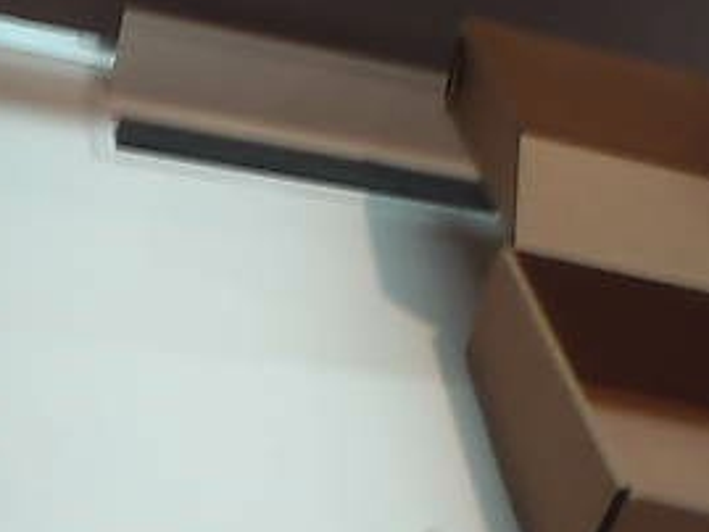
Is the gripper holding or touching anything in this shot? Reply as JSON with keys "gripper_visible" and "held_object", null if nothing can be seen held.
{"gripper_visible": false, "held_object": null}
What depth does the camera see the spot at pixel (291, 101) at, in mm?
794 mm
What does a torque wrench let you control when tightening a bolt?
The torque applied to it
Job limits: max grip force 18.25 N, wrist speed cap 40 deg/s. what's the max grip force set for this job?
18.25 N
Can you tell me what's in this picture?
A blurry, tilted view of a pale white surface with an open brown cardboard box at the right, casting a shadow, and a beige strip with a dark edge along the top.
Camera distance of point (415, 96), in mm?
813 mm
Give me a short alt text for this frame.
Blurry open cardboard box on a white surface
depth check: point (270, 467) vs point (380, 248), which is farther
point (380, 248)
